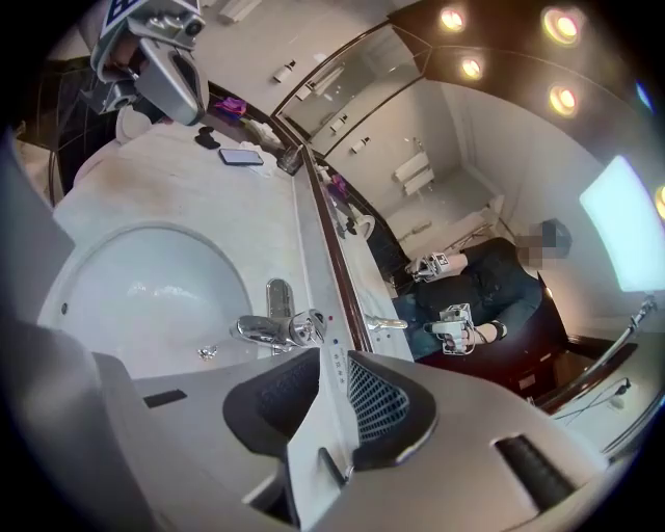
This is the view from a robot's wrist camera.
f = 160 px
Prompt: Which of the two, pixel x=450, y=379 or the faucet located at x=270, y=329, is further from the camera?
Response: The faucet located at x=270, y=329.

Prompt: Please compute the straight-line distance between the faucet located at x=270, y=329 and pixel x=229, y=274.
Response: Around 17.2 cm.

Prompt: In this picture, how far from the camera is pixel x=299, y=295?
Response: Around 38.3 cm.

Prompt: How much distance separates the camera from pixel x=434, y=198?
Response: Around 152.2 cm.

